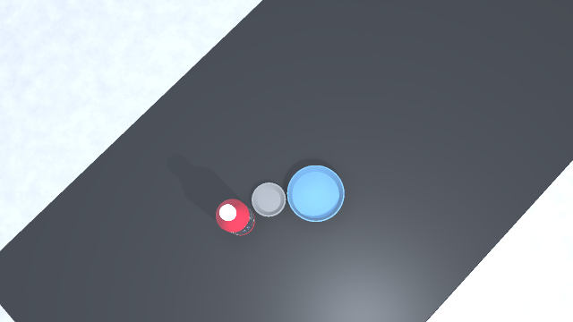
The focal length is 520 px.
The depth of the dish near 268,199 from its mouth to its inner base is 10mm.
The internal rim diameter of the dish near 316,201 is 118mm.
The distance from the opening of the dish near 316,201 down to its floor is 25mm.
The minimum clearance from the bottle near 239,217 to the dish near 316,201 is 80mm.
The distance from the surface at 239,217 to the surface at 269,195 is 162mm.
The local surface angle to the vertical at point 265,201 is 90°.
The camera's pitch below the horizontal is 78°.
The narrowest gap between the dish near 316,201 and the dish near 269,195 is 8mm.
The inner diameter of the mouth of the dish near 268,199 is 68mm.
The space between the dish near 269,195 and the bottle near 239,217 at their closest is 7mm.
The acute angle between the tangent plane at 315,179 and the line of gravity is 90°.
